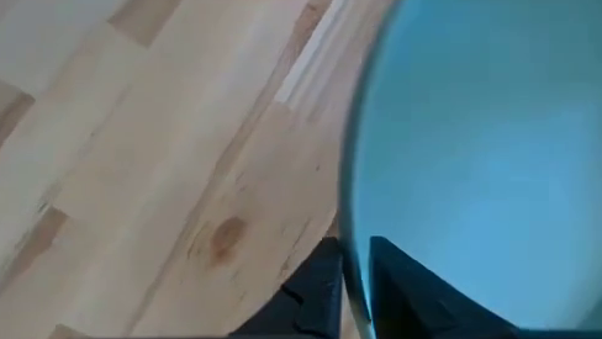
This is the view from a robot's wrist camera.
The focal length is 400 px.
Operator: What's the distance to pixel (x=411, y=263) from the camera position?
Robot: 3.4 in.
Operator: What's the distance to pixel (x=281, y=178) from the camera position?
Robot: 12.2 in.
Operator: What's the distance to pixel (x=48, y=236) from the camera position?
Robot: 10.5 in.
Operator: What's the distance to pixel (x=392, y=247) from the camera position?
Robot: 3.8 in.
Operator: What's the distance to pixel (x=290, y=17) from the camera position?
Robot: 12.8 in.
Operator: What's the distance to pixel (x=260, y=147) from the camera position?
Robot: 12.1 in.
